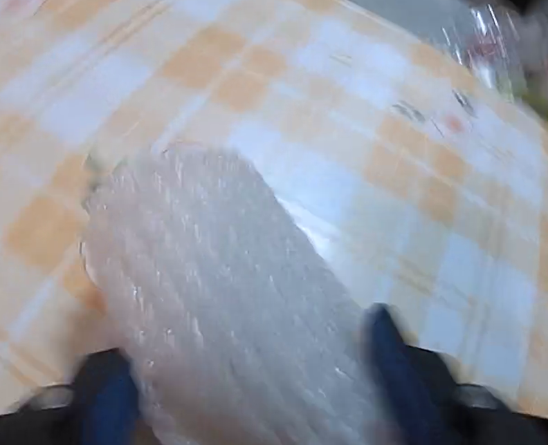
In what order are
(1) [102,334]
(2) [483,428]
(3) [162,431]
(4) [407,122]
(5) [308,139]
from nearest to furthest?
(2) [483,428], (3) [162,431], (1) [102,334], (5) [308,139], (4) [407,122]

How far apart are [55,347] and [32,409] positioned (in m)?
0.055

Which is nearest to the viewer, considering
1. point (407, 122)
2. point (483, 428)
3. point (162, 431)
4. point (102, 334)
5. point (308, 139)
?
point (483, 428)

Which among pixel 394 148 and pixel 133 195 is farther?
pixel 394 148

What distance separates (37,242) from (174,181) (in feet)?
0.220

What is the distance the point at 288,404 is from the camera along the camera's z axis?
8.4 centimetres

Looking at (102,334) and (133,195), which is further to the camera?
(102,334)

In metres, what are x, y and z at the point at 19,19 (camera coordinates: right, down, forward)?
(-0.138, -0.110, 0.182)

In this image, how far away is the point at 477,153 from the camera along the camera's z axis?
205mm

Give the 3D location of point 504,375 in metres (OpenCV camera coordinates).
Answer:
(0.096, 0.064, 0.150)

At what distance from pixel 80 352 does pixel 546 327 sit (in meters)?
0.194

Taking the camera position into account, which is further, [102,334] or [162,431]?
[102,334]

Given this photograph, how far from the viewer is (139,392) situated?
90 mm

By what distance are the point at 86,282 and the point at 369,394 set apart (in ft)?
0.319

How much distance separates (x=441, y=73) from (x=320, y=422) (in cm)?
21.7

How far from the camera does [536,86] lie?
2.807ft

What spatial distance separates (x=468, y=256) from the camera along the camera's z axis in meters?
0.173

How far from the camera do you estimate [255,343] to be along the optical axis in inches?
3.48

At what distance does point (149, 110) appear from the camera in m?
0.171

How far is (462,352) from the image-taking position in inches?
5.94

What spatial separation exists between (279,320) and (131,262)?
3.6cm

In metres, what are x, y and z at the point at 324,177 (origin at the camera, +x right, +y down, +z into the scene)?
(0.021, -0.019, 0.174)

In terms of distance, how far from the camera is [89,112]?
164mm
